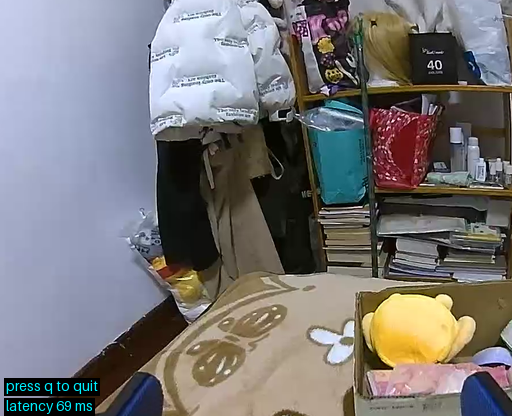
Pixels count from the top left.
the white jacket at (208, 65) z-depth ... 88.3 centimeters
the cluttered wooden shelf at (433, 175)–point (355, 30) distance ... 53.2 centimeters
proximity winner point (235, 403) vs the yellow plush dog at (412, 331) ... the yellow plush dog at (412, 331)
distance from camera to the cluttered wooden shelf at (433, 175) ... 104.6 centimeters
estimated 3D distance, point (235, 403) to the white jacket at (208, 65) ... 79.9 centimeters
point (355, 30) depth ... 99.4 centimeters
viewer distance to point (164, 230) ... 117.1 centimeters
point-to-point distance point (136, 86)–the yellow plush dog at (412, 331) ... 130.3 centimeters
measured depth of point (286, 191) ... 131.0 centimeters
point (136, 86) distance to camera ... 127.1 centimeters
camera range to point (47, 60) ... 98.5 centimeters
